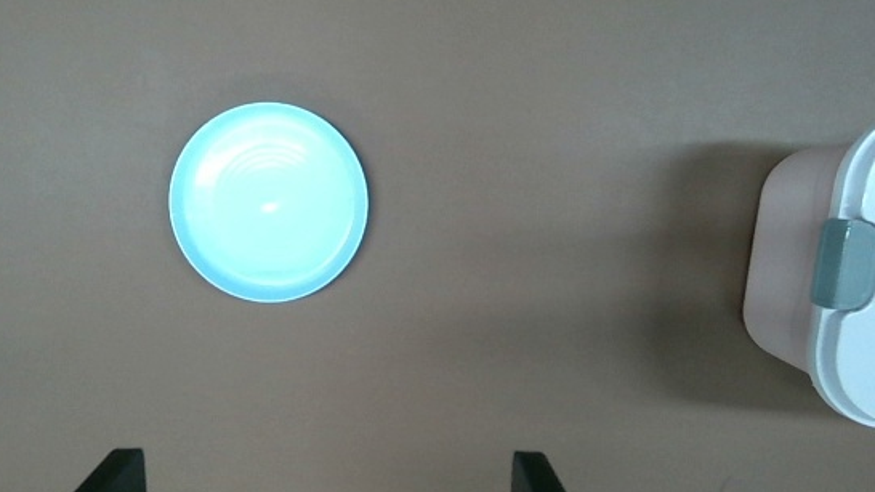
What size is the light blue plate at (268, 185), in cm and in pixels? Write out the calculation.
Real size ≈ 18.6 cm
Edges: (269, 103), (269, 302)
Apparent size = 302 − 103 = 199 px
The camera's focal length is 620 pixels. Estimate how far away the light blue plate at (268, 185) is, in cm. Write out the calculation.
Distance from the camera = focal length × real size ÷ apparent size = 620 × 18.6 ÷ 199 = 57.9 cm
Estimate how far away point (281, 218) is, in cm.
59.0
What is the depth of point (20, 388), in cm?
61.6
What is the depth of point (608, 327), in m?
0.600
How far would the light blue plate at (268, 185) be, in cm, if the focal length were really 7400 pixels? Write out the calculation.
Distance from the camera = focal length × real size ÷ apparent size = 7400 × 18.6 ÷ 199 = 691.7 cm
